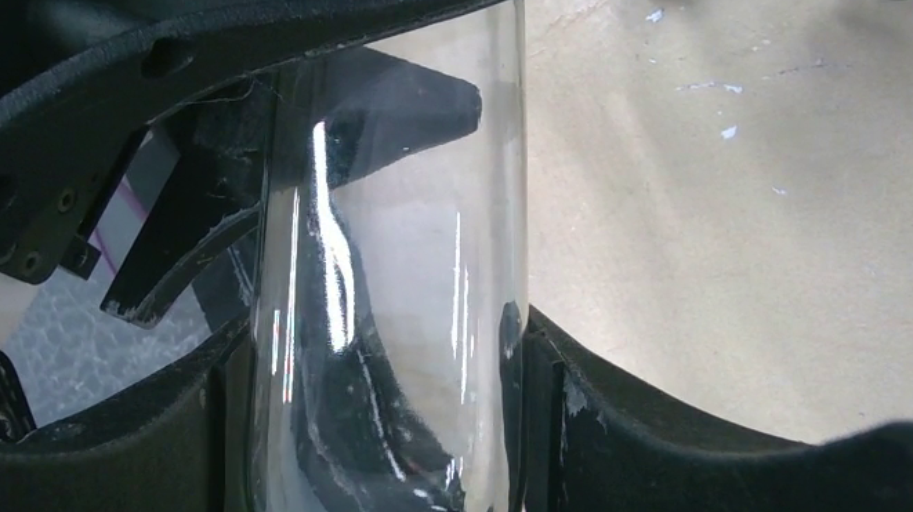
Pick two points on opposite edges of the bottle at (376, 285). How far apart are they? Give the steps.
Actual span ≈ 5.3 cm
Edges: (259, 283), (525, 289)
Span in pixels = √((525 - 259)² + (289 - 283)²) = 266 px
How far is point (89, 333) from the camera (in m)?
0.519
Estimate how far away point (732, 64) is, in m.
0.297
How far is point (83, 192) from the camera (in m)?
0.133
